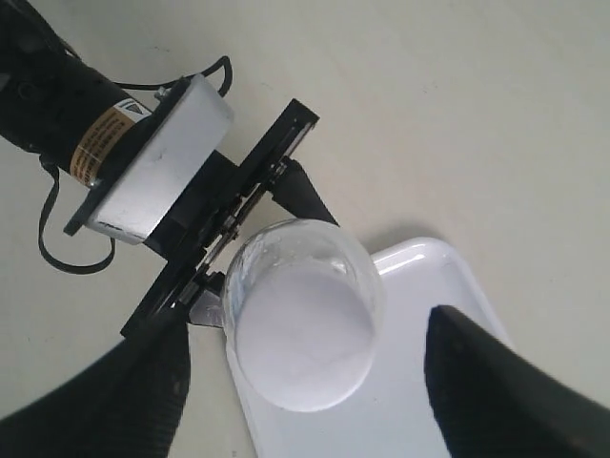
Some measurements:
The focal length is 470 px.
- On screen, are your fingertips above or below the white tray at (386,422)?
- above
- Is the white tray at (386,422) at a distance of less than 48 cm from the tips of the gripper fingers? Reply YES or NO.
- YES
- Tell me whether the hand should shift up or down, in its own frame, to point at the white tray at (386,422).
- down
